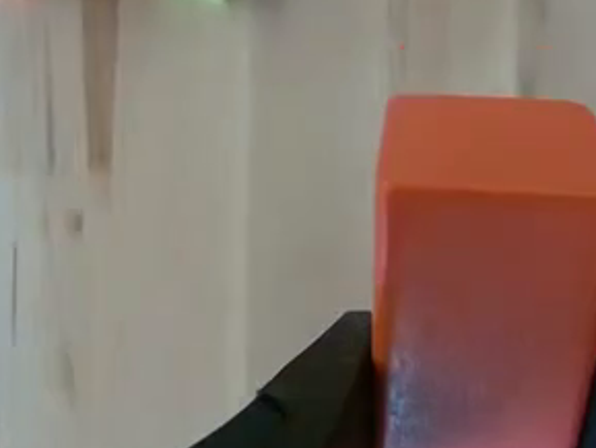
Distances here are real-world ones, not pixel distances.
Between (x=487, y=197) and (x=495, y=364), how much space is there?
2.3 centimetres

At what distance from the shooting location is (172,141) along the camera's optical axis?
225 millimetres

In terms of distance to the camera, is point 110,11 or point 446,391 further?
point 110,11

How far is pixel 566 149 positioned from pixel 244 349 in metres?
0.155

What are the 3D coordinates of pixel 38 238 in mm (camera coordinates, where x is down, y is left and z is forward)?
(5, 80, 225)

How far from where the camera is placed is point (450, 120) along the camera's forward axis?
0.090 meters

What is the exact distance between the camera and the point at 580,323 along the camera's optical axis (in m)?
0.077

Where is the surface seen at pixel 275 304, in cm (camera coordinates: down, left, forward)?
(2.6, 0.7, 21.9)

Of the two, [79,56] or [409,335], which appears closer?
[409,335]

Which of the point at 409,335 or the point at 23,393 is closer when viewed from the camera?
the point at 409,335

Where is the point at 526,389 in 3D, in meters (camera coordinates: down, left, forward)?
(0.021, -0.029, 0.082)

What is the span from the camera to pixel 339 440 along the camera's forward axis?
2.92 inches

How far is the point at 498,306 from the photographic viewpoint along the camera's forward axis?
0.255 ft

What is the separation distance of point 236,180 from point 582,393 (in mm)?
157

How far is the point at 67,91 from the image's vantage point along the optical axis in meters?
0.229

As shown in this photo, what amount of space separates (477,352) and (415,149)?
0.087ft

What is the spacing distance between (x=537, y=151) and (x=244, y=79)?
0.158 metres

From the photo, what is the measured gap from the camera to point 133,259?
223 mm

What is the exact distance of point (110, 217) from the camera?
224mm

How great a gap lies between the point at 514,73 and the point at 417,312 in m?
0.165

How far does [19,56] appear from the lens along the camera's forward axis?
9.09 inches
